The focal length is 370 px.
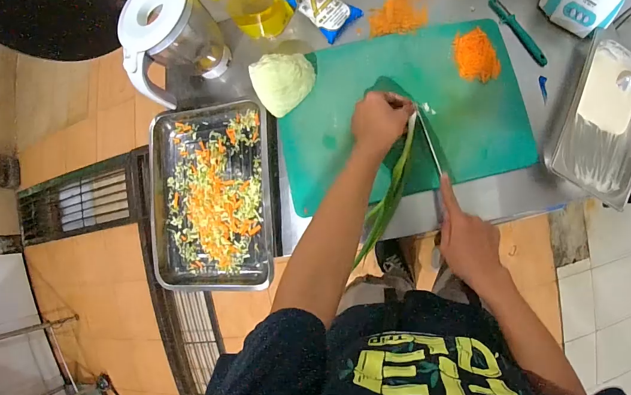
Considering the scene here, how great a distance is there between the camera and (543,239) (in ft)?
4.080

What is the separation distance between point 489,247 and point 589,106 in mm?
377

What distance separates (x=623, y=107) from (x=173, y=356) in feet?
6.255

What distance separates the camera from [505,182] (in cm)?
171.4

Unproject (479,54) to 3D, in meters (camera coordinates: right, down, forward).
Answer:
(0.291, -0.263, 0.586)

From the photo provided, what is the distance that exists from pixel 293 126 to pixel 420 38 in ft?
0.941

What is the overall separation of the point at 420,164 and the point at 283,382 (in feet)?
1.445

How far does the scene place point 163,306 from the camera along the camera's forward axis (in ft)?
5.112

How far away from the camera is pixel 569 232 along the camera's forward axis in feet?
3.909

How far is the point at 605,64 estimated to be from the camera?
1.714 feet

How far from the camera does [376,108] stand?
547 mm

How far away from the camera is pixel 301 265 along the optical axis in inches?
15.46

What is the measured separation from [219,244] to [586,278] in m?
1.427

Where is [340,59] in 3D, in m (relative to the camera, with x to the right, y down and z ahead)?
(0.039, -0.254, 0.645)

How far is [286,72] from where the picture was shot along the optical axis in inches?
23.21

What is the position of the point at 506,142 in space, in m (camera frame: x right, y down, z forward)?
(0.338, -0.098, 0.587)

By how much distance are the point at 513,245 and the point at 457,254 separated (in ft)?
3.276

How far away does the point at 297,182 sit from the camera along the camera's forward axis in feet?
2.137
